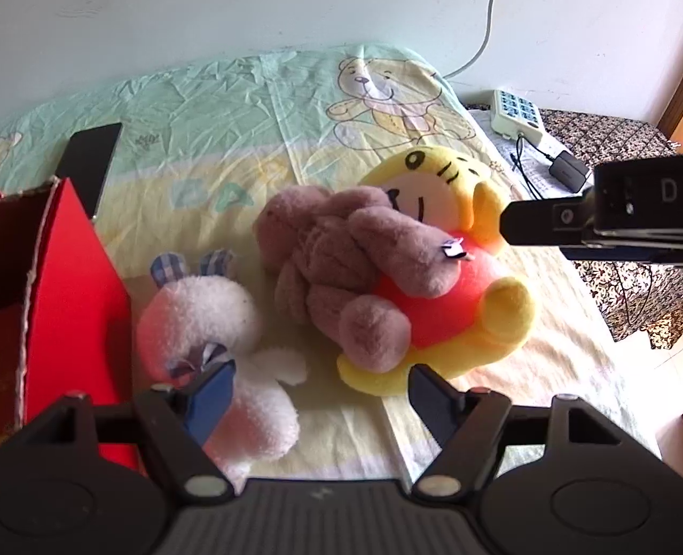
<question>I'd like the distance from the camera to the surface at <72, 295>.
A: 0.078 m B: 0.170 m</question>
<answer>B</answer>
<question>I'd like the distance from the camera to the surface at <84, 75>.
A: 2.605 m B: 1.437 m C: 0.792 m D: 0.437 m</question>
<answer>D</answer>
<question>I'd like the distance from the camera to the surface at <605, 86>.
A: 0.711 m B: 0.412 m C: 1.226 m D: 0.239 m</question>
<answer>A</answer>
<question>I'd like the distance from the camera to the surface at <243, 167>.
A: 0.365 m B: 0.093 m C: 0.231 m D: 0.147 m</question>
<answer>A</answer>
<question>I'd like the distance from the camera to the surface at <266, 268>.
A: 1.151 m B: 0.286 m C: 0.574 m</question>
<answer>B</answer>
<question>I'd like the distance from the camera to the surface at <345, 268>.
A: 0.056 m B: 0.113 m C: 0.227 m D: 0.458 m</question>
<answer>C</answer>
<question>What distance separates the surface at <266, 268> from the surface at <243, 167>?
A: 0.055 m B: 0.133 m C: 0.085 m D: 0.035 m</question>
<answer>B</answer>
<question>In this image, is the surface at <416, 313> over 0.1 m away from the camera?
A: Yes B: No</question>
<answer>A</answer>
